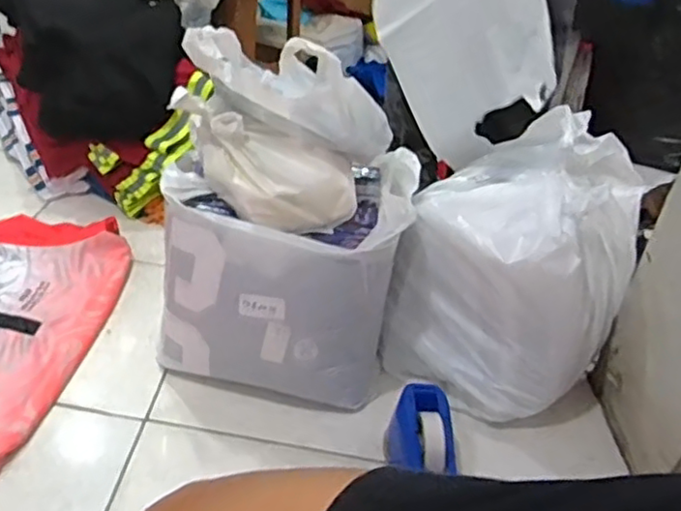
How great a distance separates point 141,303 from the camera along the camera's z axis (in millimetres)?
1113

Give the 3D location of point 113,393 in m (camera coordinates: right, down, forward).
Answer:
(-0.337, 0.205, 0.938)

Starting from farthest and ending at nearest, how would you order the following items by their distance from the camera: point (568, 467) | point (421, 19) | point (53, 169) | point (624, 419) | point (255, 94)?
point (53, 169) → point (421, 19) → point (624, 419) → point (568, 467) → point (255, 94)

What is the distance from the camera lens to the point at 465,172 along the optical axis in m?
1.174

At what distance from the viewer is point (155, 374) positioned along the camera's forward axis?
0.983 meters

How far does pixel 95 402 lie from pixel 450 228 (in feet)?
1.862

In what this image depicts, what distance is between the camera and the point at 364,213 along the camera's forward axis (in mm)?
953

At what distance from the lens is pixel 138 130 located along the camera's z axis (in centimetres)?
129.0

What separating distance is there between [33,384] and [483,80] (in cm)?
88.6

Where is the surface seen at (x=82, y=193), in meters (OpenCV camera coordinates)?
(-0.557, -0.134, 1.363)

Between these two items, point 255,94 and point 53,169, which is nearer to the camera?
point 255,94

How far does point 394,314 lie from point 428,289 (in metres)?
0.067

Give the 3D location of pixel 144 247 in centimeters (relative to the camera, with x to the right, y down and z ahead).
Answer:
(-38.1, -1.6, 124.0)

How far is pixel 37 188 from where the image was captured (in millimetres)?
1369

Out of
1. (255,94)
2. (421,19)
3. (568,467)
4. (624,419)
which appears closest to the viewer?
(255,94)

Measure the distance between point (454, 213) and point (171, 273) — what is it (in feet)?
1.345

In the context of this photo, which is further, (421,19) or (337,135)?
(421,19)

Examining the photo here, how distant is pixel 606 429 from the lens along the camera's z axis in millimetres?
1053

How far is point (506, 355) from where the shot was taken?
974 millimetres

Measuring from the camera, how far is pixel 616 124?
2.172 meters

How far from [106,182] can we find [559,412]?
3.116ft

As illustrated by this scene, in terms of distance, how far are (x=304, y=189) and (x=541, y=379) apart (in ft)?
1.439

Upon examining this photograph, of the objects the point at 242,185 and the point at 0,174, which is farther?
the point at 0,174
